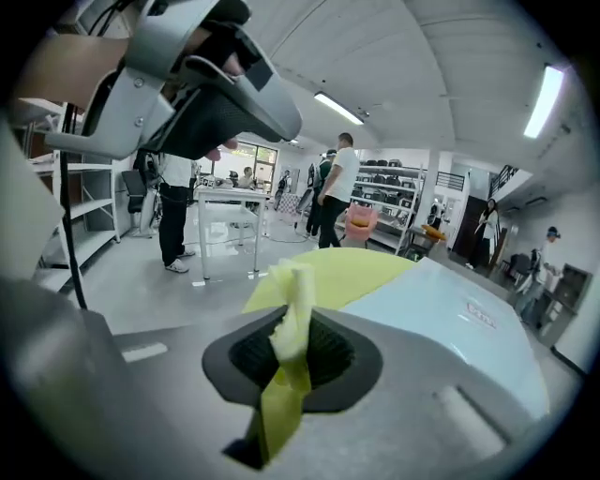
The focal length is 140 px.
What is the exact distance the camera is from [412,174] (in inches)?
95.14

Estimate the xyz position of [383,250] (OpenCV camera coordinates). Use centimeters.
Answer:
(189.8, 30.9, 279.1)

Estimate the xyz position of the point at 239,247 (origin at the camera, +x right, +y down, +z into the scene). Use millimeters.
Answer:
(-783, 157, 1872)

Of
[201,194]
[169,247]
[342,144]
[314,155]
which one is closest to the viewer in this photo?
[201,194]

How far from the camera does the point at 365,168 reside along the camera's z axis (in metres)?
3.24

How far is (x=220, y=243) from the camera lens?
1893 millimetres

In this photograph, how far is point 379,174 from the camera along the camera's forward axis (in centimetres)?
331.9

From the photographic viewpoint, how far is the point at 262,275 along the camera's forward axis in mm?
1404

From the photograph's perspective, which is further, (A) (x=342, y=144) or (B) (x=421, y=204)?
(B) (x=421, y=204)

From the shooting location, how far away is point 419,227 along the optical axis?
2.52 meters

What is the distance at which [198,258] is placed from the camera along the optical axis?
4.623 feet

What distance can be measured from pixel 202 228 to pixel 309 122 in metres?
3.85

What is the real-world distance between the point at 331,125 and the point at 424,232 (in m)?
3.36

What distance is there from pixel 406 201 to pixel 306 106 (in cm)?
297.9

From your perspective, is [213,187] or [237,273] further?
[237,273]

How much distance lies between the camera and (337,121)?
112.05 inches

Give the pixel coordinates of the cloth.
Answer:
(290,305)

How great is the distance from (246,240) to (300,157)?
195.71 inches
